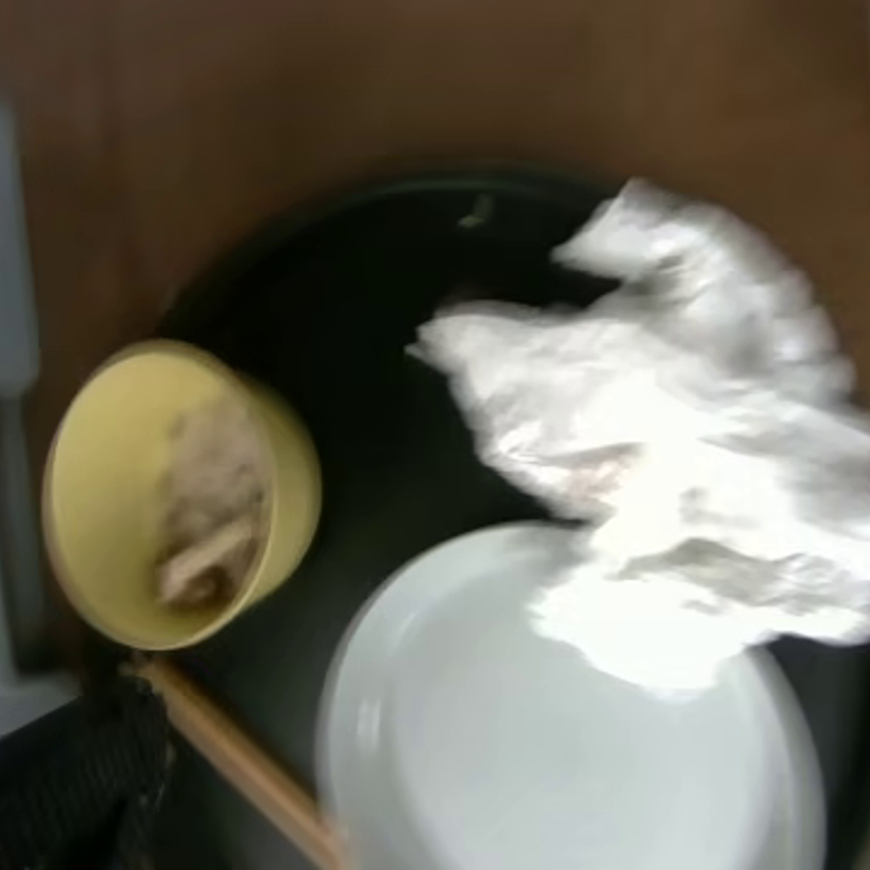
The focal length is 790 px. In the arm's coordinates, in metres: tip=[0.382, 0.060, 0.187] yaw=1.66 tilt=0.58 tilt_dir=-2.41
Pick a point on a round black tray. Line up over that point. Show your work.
Round black tray: at (308, 310)
Where the gripper would land: (721, 559)
Gap right in the picture ~ -0.187 m
Gap up in the picture ~ 0.094 m
Picture right, in the arm's axes = (cos(yaw), sin(yaw)) = (cos(1.66), sin(1.66)) = (-0.089, 0.996)
Picture up, in the arm's axes = (-sin(yaw), cos(yaw)) = (-0.996, -0.089)
Move = gap right * picture right + gap up * picture up = -0.187 * (-0.089, 0.996) + 0.094 * (-0.996, -0.089) = (-0.077, -0.195) m
Target = tip + move = (0.382, 0.060) + (-0.077, -0.195) = (0.305, -0.135) m
Length of the move = sqrt((-0.077)**2 + (-0.195)**2) = 0.210 m
Lined up already (within 0.02 m)? 0.210 >= 0.02, so no
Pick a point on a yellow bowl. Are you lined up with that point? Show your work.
Yellow bowl: at (163, 378)
Where the gripper would land: (721, 559)
Gap right in the picture ~ -0.238 m
Gap up in the picture ~ 0.063 m
Picture right, in the arm's axes = (cos(yaw), sin(yaw)) = (cos(1.66), sin(1.66)) = (-0.089, 0.996)
Picture up, in the arm's axes = (-sin(yaw), cos(yaw)) = (-0.996, -0.089)
Move = gap right * picture right + gap up * picture up = -0.238 * (-0.089, 0.996) + 0.063 * (-0.996, -0.089) = (-0.042, -0.243) m
Target = tip + move = (0.382, 0.060) + (-0.042, -0.243) = (0.340, -0.183) m
Length of the move = sqrt((-0.042)**2 + (-0.243)**2) = 0.247 m
Lined up (within 0.02 m)? 0.247 >= 0.02, so no
